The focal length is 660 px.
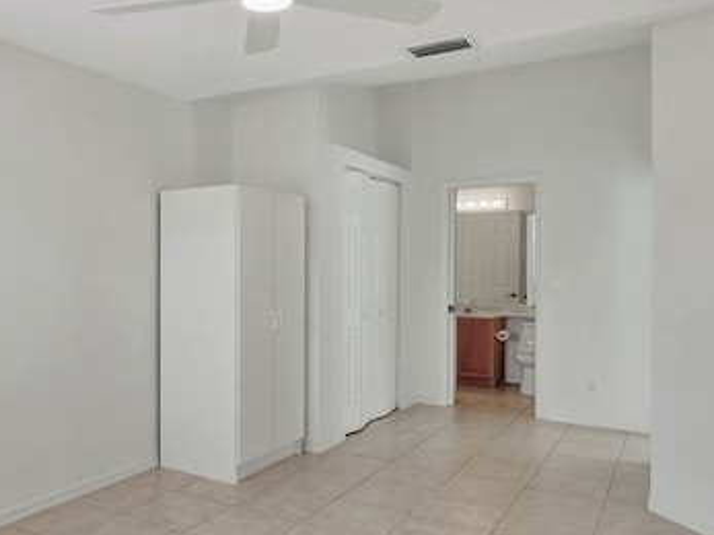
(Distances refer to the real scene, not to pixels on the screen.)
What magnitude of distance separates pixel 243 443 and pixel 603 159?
3.73m

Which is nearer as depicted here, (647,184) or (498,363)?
(647,184)

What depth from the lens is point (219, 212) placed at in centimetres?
414

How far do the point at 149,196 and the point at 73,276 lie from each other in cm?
84

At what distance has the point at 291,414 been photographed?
185 inches

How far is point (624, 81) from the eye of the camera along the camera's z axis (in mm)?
5686

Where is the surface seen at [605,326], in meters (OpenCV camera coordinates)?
(1.98, 0.48, 5.78)

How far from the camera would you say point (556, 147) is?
19.5 ft

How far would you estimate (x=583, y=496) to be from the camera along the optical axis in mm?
4188

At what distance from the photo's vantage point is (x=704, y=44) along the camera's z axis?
365 centimetres

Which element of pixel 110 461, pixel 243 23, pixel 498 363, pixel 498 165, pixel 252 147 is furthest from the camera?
pixel 498 363

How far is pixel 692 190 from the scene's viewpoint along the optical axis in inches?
145

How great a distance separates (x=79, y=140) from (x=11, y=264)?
0.89 metres

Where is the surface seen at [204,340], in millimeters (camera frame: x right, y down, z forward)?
(-1009, 481, 4208)

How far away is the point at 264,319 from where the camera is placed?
4368mm

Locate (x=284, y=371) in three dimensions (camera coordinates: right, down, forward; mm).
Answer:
(-524, 734, 4611)

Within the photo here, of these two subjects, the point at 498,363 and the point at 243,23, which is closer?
the point at 243,23

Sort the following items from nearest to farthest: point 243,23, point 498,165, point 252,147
point 243,23 → point 252,147 → point 498,165

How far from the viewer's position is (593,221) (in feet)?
19.1

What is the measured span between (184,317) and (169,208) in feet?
2.46

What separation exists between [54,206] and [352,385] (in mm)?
2815

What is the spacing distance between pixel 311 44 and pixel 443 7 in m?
0.80

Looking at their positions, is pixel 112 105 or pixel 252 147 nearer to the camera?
pixel 112 105
